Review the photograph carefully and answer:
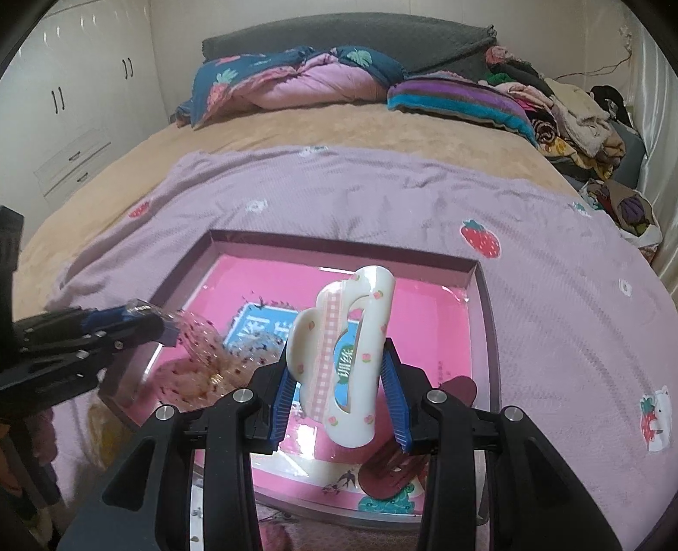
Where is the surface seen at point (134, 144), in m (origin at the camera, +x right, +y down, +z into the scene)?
(-1.899, -1.228, 1.692)

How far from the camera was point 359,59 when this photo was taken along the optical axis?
0.85 meters

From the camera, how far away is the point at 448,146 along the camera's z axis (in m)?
0.58

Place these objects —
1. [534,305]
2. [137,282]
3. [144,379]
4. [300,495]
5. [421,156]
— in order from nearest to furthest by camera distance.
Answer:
1. [300,495]
2. [144,379]
3. [534,305]
4. [137,282]
5. [421,156]

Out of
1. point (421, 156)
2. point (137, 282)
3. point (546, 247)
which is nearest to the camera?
point (137, 282)

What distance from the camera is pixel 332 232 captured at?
31.8 centimetres

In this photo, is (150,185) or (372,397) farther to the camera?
(150,185)

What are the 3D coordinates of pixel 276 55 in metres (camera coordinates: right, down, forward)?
(-0.291, -1.023, 0.888)

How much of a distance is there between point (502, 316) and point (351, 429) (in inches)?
8.11

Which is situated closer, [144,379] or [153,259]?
[144,379]

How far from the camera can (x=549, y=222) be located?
33.5 centimetres

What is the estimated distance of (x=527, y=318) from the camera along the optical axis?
21.6 centimetres

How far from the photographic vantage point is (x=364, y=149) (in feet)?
1.69

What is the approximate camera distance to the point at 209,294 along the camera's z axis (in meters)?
0.27

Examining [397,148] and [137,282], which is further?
[397,148]

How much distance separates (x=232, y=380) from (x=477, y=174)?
522 millimetres

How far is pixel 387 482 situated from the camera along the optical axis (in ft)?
0.43

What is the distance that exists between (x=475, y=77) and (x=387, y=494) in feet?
6.71

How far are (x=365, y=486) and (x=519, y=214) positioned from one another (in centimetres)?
42.2

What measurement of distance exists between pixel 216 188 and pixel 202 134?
0.71 meters

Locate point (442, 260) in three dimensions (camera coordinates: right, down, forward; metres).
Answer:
(0.102, -0.015, 0.247)

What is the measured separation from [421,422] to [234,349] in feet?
0.56

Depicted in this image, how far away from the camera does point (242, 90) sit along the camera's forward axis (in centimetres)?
87.3
